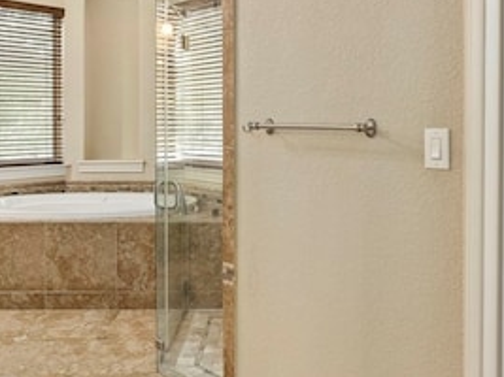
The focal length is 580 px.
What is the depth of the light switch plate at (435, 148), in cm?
160.2
